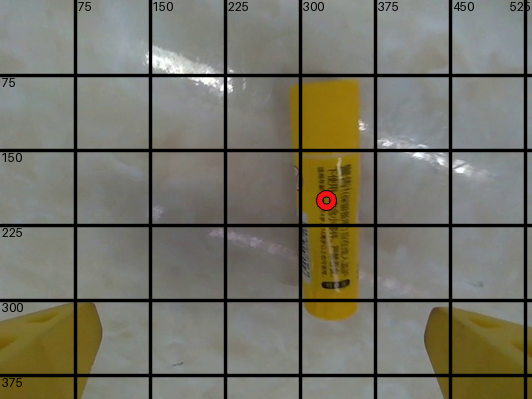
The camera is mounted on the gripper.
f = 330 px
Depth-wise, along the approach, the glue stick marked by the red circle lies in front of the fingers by 0.041 m.
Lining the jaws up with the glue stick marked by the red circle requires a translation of 0.023 m to the right and 0.019 m up.
